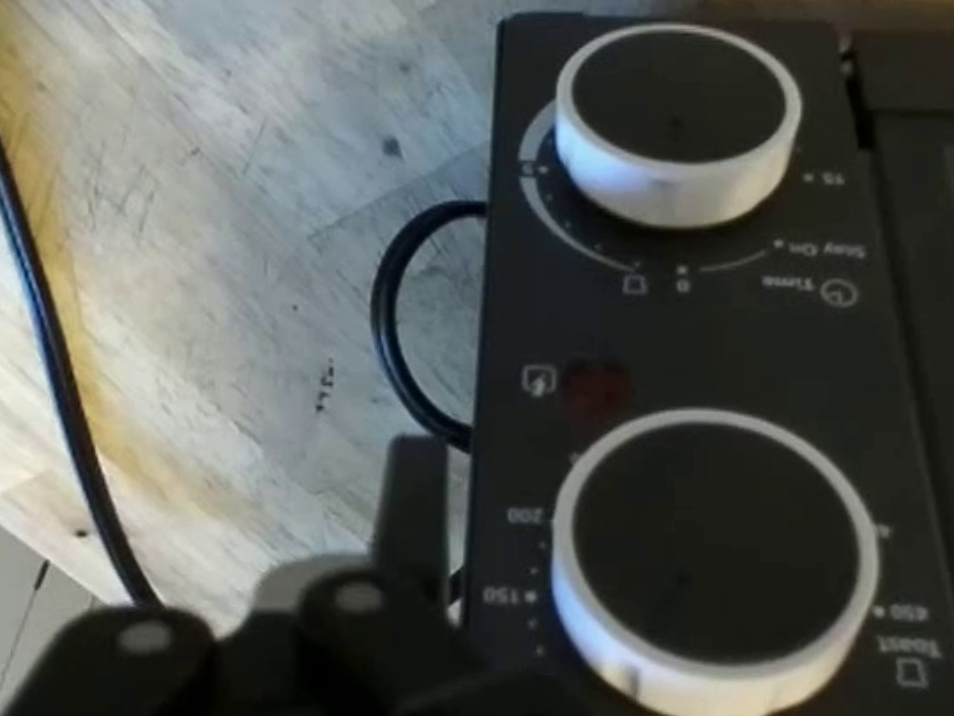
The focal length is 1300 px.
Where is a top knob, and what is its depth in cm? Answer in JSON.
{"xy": [677, 98], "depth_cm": 22.4}
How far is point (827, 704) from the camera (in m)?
0.170
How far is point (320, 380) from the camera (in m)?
0.380
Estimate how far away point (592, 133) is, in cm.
21.9
